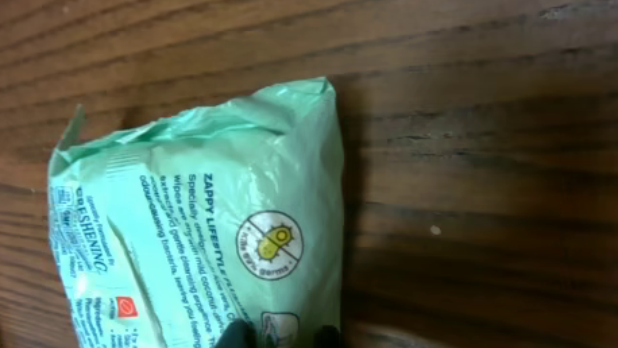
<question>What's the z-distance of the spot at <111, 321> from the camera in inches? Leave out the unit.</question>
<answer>4.2</answer>
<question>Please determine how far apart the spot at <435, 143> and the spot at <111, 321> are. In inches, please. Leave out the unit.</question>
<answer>3.5</answer>
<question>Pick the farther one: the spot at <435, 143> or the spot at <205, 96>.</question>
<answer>spot at <205, 96></answer>
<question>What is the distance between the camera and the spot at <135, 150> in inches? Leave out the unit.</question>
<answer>3.6</answer>
